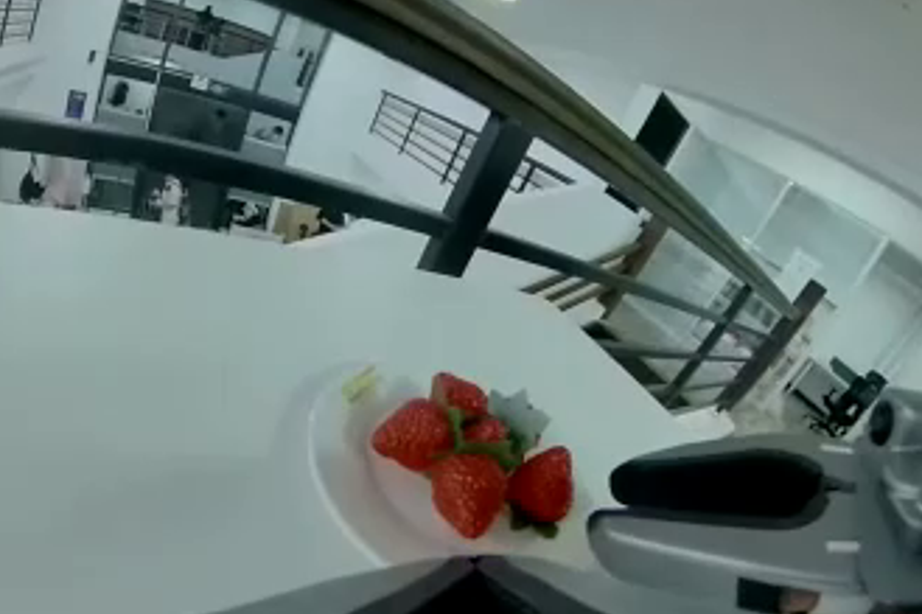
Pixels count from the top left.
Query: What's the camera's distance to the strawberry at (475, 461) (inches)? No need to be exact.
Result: Its depth is about 7 inches.
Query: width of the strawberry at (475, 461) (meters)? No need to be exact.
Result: Best guess: 0.03 meters.
